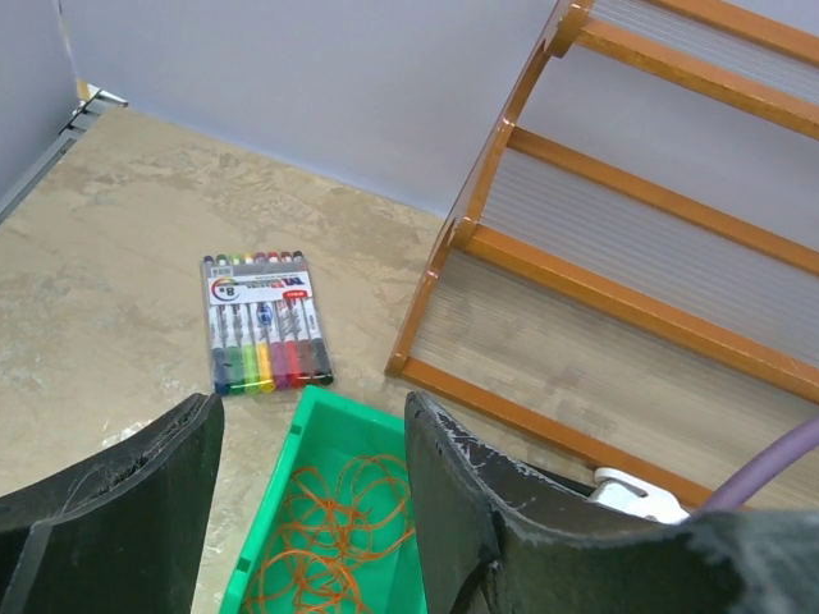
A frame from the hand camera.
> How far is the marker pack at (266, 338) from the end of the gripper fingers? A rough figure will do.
34 cm
